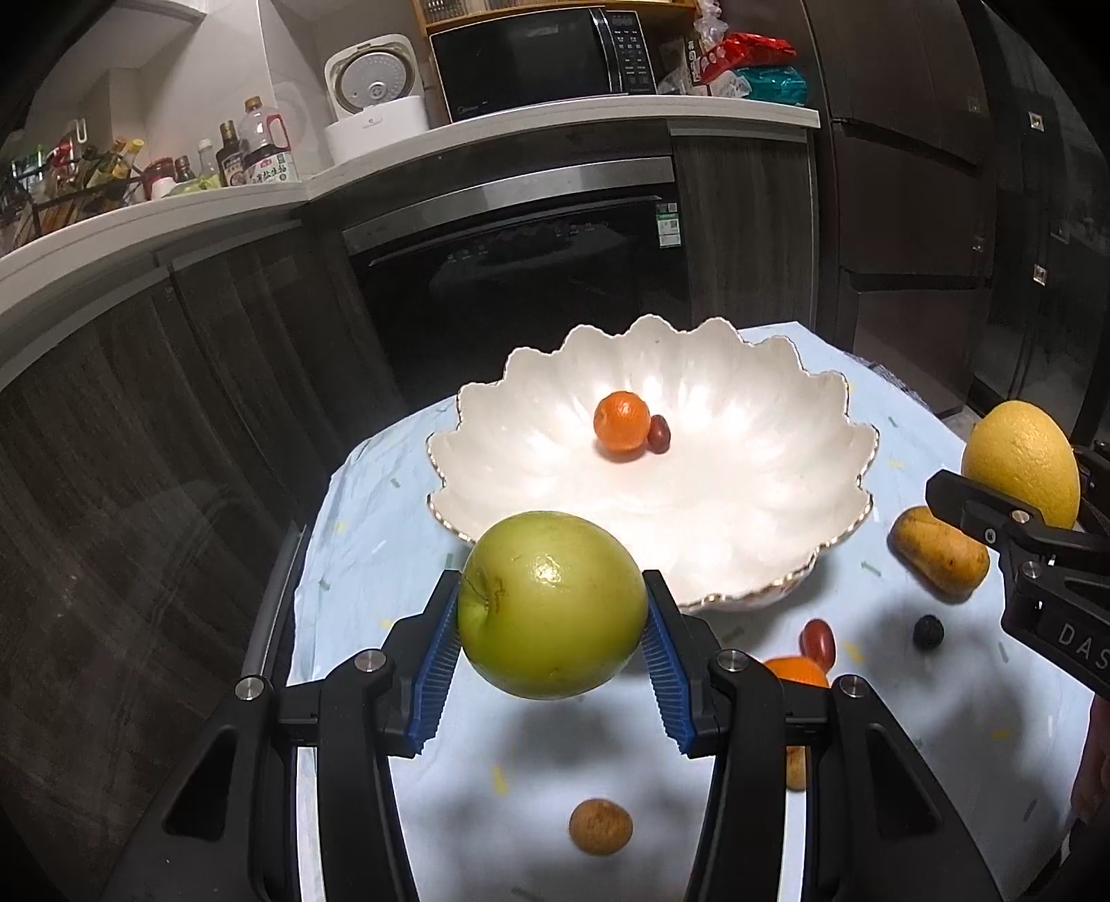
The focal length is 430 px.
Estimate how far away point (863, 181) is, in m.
0.515
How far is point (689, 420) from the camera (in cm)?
33.9
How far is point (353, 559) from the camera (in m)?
0.287
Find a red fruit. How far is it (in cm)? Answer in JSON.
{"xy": [818, 640], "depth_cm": 17.2}
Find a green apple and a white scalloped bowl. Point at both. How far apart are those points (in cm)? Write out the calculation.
Green apple: pixel (551, 603), depth ≈ 8.5 cm
White scalloped bowl: pixel (818, 548), depth ≈ 16.5 cm
Gap across the image ≈ 12.2 cm
Depth gap = 16.5 - 8.5 = 8.0 cm
Straight-line distance = √(gap across the image² + depth gap²) = √(12.2² + 8.0²) = 14.6 cm
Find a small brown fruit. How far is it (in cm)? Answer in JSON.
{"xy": [599, 825], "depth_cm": 12.5}
